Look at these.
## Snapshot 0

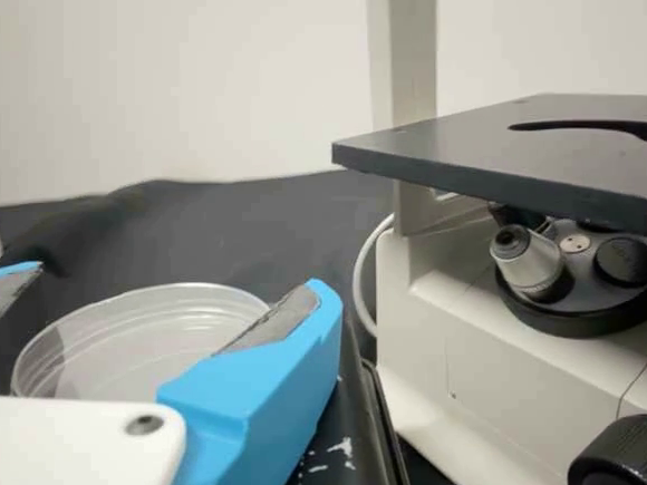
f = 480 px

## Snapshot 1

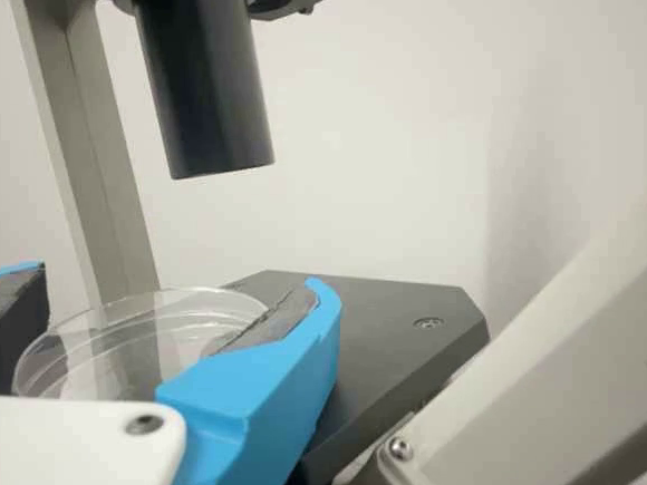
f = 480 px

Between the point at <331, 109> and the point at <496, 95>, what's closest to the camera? The point at <496, 95>.
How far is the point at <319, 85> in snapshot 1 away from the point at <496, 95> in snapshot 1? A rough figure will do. 11 cm.
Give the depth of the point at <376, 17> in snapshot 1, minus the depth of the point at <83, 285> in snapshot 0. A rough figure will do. -28 cm.
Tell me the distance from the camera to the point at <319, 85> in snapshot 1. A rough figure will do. 33 cm.
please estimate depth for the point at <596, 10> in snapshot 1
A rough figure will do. 24 cm.
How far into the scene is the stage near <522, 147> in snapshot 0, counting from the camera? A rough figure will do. 20 cm.
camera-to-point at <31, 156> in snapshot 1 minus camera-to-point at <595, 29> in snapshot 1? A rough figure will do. 55 cm.
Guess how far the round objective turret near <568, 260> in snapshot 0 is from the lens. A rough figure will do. 23 cm.
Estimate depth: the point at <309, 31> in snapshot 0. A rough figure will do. 88 cm.
